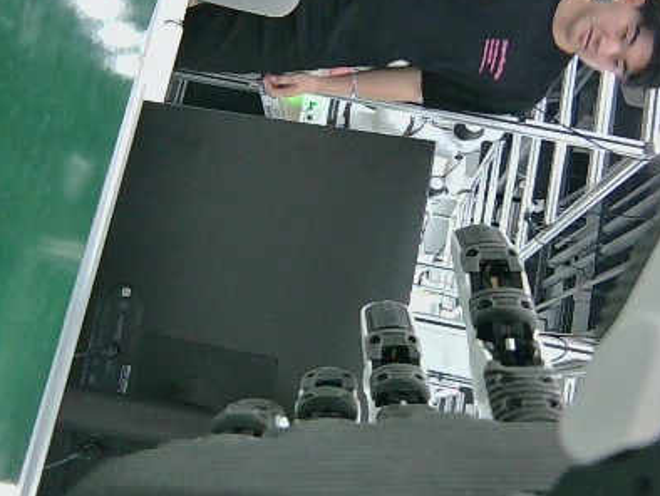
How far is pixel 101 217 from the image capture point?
0.898 feet

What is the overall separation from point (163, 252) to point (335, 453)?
61.7cm

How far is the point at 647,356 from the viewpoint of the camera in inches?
3.06

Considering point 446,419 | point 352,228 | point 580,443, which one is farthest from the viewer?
point 352,228

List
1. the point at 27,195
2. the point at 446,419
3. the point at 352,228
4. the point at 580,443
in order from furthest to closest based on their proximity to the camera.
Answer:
the point at 352,228
the point at 27,195
the point at 446,419
the point at 580,443

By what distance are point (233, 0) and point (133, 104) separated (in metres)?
1.497

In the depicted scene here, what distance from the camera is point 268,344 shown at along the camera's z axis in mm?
670

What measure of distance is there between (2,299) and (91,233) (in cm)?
6.0

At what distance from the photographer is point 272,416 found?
0.194 metres

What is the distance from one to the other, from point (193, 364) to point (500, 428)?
597 millimetres

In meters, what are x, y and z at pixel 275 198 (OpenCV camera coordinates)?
(-0.048, -0.044, 0.684)

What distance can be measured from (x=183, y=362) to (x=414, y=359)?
0.472 meters

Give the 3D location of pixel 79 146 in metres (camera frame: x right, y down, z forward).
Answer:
(-0.077, -0.031, 0.240)

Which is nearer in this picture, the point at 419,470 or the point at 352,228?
the point at 419,470

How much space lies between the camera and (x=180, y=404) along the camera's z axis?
63.3 cm

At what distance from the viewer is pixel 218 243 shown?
68.6 cm

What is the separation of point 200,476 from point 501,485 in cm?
3.3

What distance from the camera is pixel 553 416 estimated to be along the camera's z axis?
6.93 inches

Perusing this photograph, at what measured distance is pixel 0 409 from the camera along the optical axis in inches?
8.85

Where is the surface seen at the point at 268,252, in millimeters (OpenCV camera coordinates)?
(-53, 4, 679)

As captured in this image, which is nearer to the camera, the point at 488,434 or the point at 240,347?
the point at 488,434

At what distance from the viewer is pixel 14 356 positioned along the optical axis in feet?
0.741

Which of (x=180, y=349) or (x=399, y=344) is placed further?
(x=180, y=349)
